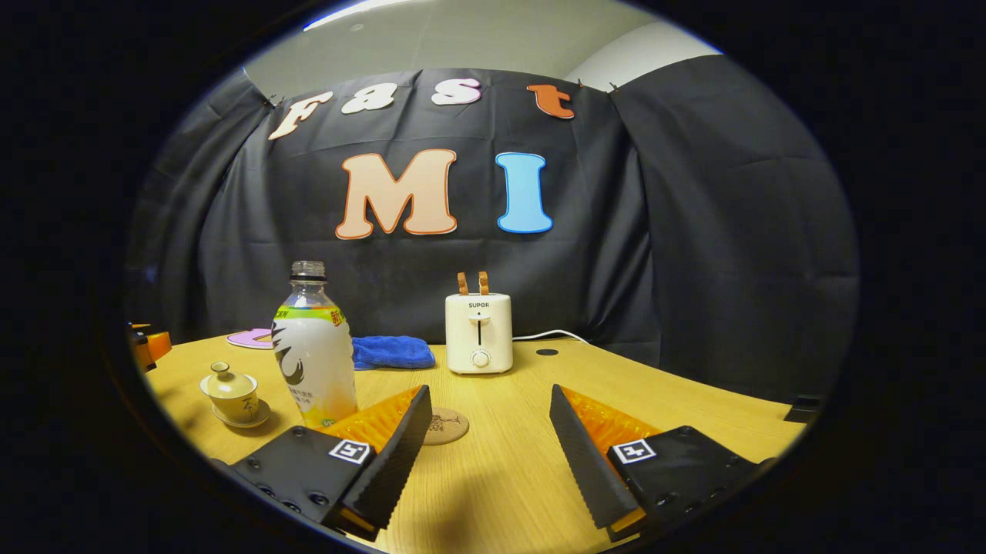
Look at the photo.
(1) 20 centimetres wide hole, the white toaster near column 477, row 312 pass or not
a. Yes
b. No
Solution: a
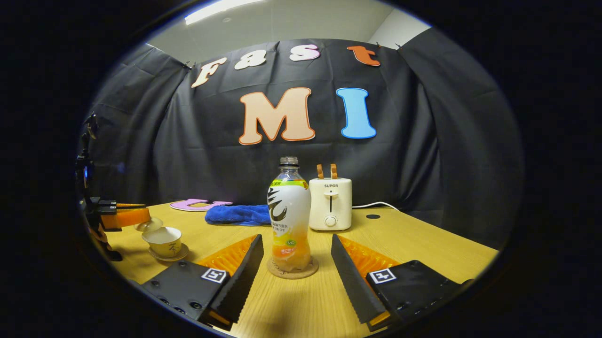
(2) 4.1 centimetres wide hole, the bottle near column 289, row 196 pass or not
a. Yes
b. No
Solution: b
